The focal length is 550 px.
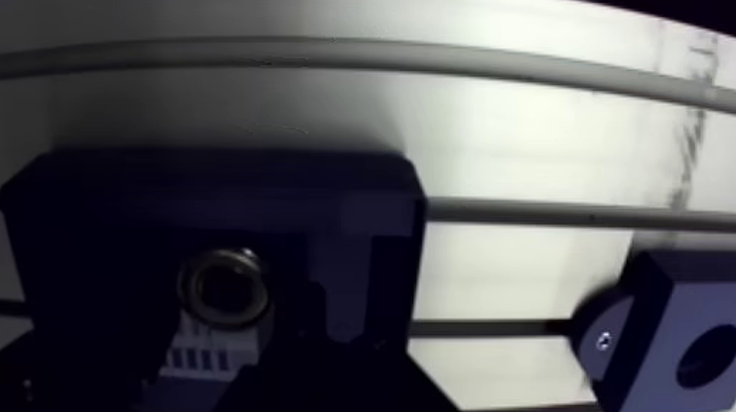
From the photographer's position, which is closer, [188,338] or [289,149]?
[289,149]

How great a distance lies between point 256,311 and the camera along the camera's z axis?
172mm

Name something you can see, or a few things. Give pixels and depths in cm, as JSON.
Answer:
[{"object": "housing", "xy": [692, 338], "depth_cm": 18.4}]

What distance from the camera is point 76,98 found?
0.509ft

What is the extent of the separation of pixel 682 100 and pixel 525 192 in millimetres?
72

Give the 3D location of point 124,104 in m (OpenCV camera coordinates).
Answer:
(-0.076, -0.033, 0.158)

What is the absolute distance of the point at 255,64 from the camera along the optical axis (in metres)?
0.159

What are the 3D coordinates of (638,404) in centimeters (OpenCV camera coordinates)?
(11.5, 8.1, 19.7)

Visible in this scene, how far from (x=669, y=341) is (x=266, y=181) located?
160 mm

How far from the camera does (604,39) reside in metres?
0.158

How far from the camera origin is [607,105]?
0.168 metres

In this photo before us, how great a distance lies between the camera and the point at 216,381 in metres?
0.198

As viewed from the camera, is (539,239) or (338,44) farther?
(539,239)

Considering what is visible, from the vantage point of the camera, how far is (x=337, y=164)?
0.160 m

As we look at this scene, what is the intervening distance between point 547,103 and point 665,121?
48mm

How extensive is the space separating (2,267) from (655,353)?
10.18 inches

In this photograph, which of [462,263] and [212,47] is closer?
[212,47]

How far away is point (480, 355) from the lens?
21.0cm
